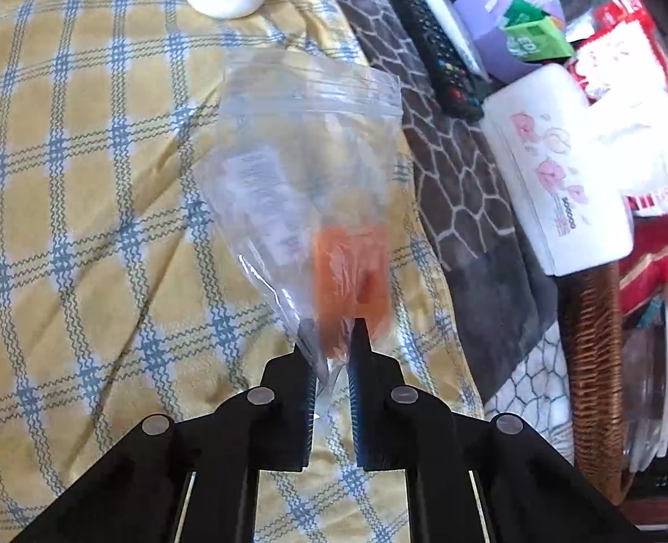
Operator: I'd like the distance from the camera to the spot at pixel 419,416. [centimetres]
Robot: It's roughly 7.3 centimetres from the lens.
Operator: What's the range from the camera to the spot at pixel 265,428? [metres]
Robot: 0.076 metres, roughly.
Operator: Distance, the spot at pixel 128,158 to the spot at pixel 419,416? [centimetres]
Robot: 13.4 centimetres
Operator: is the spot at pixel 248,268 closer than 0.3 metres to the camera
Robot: yes
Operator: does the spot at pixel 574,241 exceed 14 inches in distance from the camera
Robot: no
